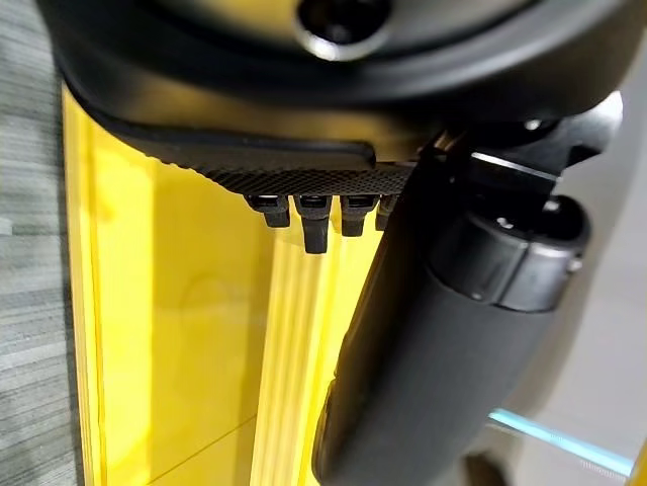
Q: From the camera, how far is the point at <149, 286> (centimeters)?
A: Looking through the camera, the point at <149, 286> is about 50.7 cm away.
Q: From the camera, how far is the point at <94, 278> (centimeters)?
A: Looking through the camera, the point at <94, 278> is about 44.5 cm away.
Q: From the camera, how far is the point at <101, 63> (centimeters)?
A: Looking through the camera, the point at <101, 63> is about 4.7 cm away.
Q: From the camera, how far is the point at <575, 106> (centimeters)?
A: Looking through the camera, the point at <575, 106> is about 4.8 cm away.
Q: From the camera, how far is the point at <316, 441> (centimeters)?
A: Looking through the camera, the point at <316, 441> is about 10.0 cm away.
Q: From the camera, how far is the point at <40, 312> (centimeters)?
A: Looking through the camera, the point at <40, 312> is about 54.6 cm away.
